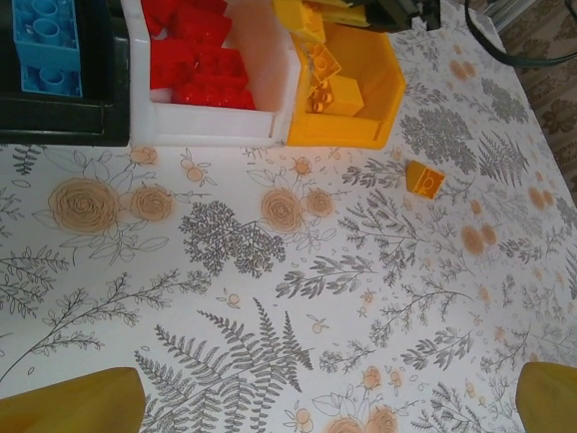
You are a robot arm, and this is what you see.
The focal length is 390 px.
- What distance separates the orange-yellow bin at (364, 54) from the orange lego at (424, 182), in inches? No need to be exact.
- approximately 6 in
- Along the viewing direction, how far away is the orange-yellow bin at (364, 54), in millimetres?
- approximately 395 mm
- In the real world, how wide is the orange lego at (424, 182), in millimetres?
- approximately 40 mm
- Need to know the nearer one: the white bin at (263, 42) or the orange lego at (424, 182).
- the white bin
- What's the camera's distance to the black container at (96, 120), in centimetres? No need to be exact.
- approximately 23 cm
